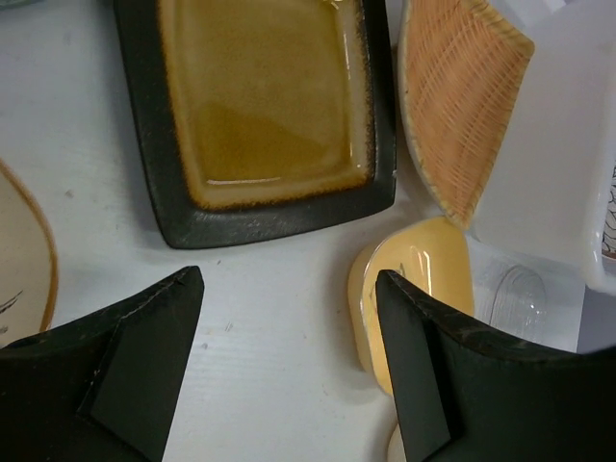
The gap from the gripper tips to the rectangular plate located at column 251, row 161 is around 12.3cm.
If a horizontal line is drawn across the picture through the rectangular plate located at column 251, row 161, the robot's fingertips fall below it.
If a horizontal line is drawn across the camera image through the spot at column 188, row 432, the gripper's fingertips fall above it.
